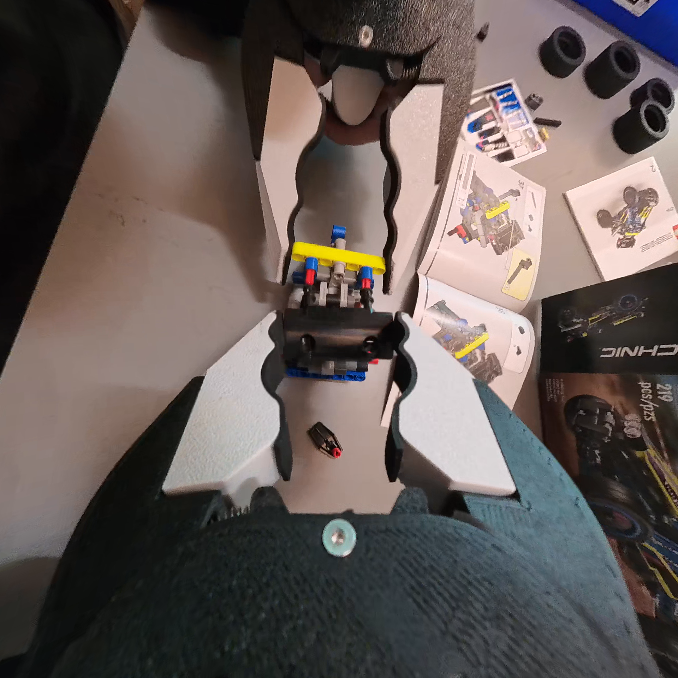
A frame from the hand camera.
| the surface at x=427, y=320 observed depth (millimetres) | 220 |
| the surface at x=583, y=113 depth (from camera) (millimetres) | 301 |
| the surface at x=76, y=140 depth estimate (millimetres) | 198 |
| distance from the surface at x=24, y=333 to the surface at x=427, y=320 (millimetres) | 267 |
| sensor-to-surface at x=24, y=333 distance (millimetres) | 176 |
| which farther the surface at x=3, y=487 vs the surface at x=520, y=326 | surface at x=520, y=326 |
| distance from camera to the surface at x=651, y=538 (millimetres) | 178 |
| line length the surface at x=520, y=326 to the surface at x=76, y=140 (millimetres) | 357 |
